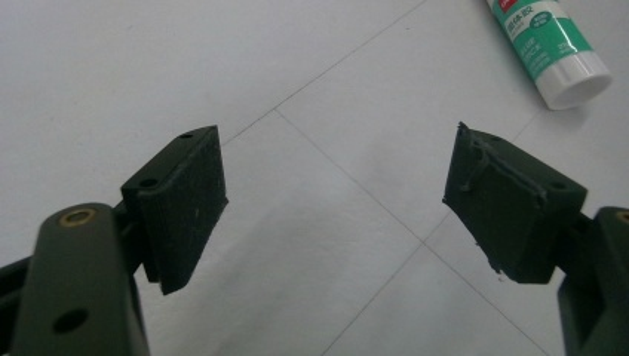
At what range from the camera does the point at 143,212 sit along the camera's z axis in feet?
0.232

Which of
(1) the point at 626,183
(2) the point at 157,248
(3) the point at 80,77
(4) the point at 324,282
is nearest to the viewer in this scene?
(2) the point at 157,248

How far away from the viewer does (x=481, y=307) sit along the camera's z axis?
120 millimetres

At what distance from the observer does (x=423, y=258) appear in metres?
0.128

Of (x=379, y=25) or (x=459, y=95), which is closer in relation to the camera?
(x=459, y=95)

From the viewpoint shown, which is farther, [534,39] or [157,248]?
[534,39]

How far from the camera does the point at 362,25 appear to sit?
0.186 meters

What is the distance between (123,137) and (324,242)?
105mm

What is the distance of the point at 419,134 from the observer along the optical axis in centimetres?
15.4

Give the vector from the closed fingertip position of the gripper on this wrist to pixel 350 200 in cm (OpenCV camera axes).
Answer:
(1.1, 1.4, 3.0)

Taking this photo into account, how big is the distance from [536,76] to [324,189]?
120 mm

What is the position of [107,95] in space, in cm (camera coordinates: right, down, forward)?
(-10.3, -4.1, 15.9)

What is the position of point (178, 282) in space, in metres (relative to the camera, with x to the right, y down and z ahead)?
(-0.033, 0.026, 0.079)

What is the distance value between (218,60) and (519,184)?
0.504ft

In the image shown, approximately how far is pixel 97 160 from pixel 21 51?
0.291 feet

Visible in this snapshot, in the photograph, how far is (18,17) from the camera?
0.598 feet

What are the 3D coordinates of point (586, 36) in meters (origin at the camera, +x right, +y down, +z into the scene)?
(0.156, -0.082, 0.184)

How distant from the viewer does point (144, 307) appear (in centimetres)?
11.7

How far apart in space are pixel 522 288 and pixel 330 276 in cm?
7.5

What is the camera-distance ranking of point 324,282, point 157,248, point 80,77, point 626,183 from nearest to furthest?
point 157,248
point 324,282
point 626,183
point 80,77

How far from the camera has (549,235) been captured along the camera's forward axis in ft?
0.231

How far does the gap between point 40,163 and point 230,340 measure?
0.115m

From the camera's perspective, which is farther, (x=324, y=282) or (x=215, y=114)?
(x=215, y=114)

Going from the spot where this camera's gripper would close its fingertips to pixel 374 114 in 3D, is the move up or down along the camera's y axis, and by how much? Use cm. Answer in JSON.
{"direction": "up", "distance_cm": 2.6}

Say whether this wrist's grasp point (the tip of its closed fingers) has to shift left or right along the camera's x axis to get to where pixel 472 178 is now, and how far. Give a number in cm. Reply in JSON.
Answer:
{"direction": "right", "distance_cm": 4.0}

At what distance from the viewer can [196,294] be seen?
0.120 metres

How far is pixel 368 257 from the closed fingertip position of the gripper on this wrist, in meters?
0.044
